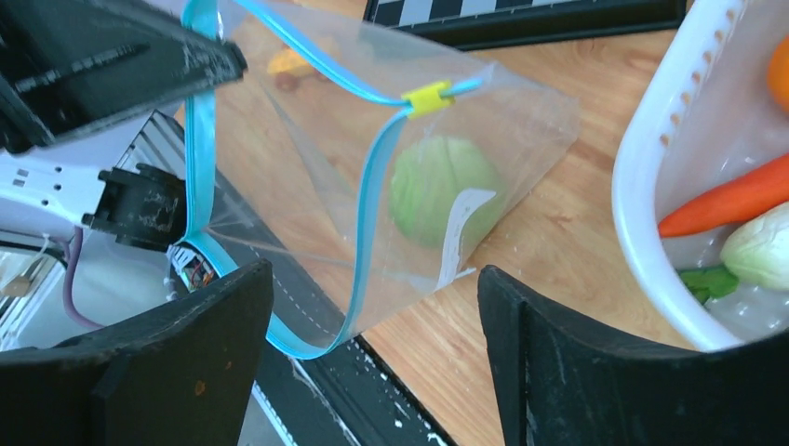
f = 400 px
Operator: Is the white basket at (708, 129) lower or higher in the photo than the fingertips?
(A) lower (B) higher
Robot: B
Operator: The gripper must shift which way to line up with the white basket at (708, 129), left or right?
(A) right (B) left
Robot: A
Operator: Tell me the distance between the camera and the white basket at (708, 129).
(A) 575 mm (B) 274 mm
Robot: B
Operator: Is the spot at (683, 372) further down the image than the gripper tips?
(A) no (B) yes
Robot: B
